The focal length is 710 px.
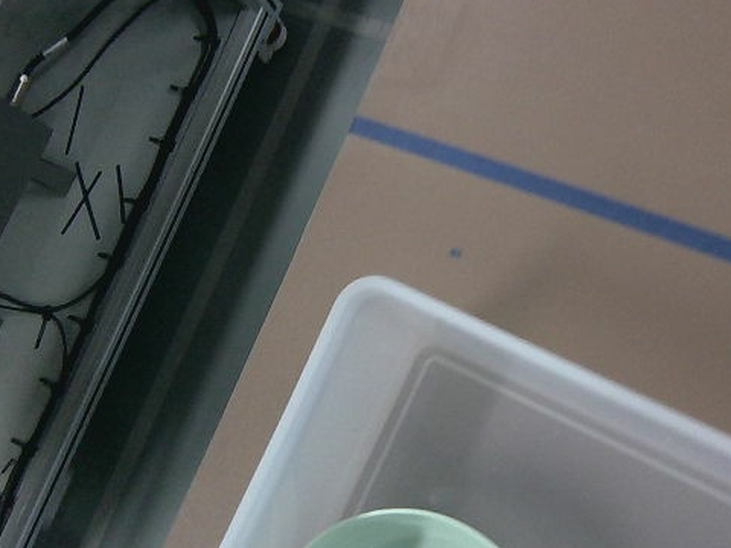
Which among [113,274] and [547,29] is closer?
[547,29]

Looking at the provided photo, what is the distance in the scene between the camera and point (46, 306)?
4.309 ft

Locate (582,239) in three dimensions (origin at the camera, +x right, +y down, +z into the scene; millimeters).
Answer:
(101, -16, 328)

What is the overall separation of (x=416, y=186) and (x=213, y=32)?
1.078m

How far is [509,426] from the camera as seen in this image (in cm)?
31.9

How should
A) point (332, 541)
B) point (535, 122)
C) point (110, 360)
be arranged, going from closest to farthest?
point (332, 541)
point (535, 122)
point (110, 360)

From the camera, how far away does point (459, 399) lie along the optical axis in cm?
32.8

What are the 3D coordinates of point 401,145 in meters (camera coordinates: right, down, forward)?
(0.018, -0.066, 0.361)

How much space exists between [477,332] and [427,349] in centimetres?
10.8

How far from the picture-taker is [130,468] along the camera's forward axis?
1.335 meters

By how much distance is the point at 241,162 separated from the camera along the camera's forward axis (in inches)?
54.68

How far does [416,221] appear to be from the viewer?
1.153 feet

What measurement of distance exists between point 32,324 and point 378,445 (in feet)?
3.842

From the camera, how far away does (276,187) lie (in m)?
1.360

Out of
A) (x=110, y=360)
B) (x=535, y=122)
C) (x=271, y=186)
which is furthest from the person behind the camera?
(x=271, y=186)

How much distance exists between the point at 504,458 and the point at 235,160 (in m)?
1.162

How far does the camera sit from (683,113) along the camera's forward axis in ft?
1.067

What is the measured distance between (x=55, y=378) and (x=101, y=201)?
33.1 cm

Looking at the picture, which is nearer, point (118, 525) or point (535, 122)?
point (535, 122)

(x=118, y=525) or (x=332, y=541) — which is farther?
(x=118, y=525)

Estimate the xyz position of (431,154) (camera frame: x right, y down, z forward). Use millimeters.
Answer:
(33, -60, 356)

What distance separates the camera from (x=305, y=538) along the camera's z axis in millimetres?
331

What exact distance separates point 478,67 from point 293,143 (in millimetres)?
1042
